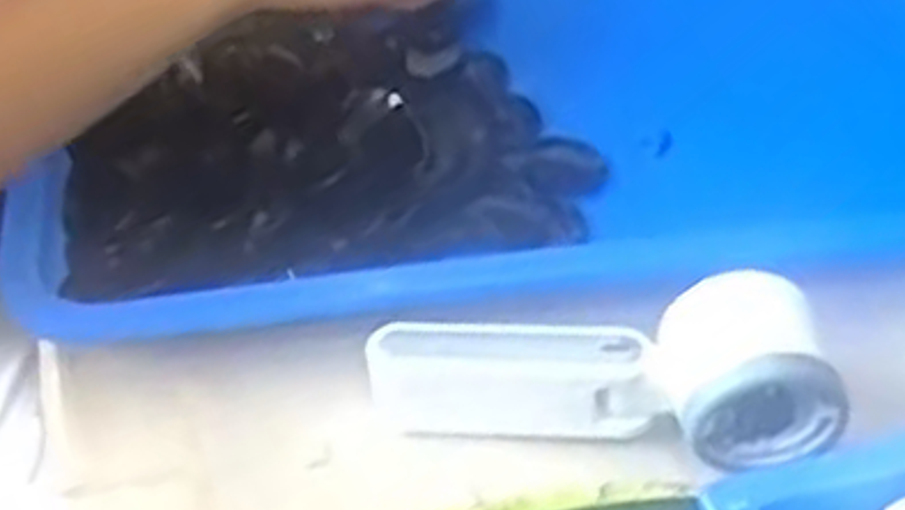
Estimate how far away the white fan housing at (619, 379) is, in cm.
53.9
